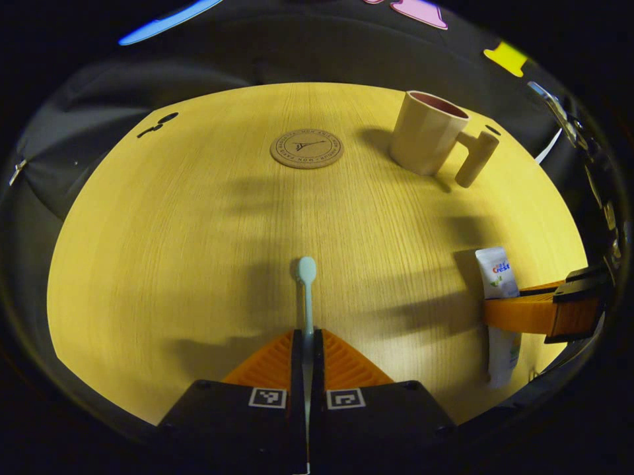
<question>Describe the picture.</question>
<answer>A fisheye view of a light wooden table with a mug, a round coaster, a gripper holding a pale toothbrush-like stick, and another orange-fingered gripper at the right holding a white tube.</answer>
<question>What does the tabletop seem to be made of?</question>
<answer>Light wood or wood-look laminate</answer>
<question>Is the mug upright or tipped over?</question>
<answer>The mug is standing upright.</answer>
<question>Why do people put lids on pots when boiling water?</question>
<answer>A lid traps heat, so the water boils faster.</answer>
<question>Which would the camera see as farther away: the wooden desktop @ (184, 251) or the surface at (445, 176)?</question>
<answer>surface at (445, 176)</answer>
